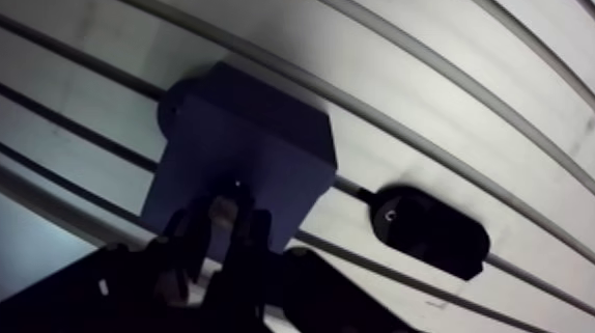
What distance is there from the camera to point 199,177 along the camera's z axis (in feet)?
0.59

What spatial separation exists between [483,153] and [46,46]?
30.7 cm

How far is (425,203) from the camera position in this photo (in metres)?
0.26

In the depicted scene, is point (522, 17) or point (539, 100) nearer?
point (522, 17)

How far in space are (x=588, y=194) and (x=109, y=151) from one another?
37.3 cm

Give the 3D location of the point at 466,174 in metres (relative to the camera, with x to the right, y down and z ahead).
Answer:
(0.120, 0.005, 0.265)

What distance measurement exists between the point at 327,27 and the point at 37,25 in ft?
0.62

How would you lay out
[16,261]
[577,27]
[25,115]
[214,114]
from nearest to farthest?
[214,114], [577,27], [25,115], [16,261]

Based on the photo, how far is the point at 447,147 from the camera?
24.9cm

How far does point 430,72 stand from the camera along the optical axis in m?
0.23

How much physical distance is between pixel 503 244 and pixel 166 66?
0.28 metres

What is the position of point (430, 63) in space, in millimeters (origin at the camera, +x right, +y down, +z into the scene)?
(83, -64, 232)

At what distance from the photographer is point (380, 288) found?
30.6 centimetres

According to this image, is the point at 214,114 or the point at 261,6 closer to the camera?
the point at 214,114

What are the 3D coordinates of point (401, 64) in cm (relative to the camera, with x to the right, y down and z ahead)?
(6.2, -6.1, 22.6)

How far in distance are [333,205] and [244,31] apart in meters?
0.13

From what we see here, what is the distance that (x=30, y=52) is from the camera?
0.22 meters

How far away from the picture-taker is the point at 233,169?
179mm

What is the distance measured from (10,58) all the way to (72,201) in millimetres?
121

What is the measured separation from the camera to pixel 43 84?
0.756ft

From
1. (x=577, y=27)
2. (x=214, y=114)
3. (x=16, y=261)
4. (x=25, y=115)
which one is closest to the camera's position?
(x=214, y=114)

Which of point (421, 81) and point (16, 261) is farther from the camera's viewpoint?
point (16, 261)

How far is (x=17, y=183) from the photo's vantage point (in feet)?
0.87
